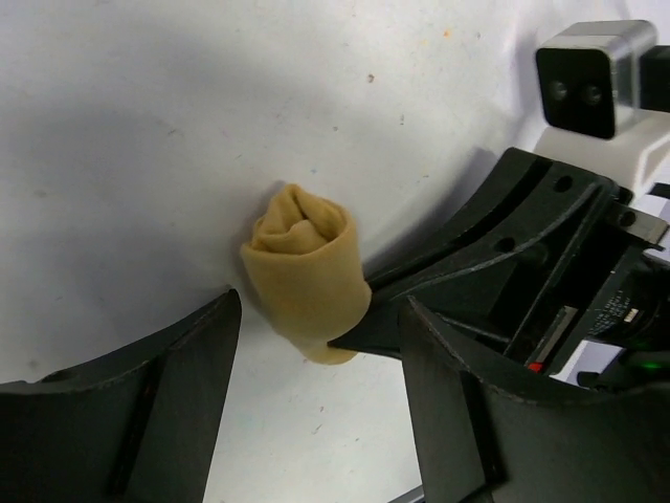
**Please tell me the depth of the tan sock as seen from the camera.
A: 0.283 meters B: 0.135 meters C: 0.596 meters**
B

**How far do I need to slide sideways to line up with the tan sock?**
Left by 0.005 meters

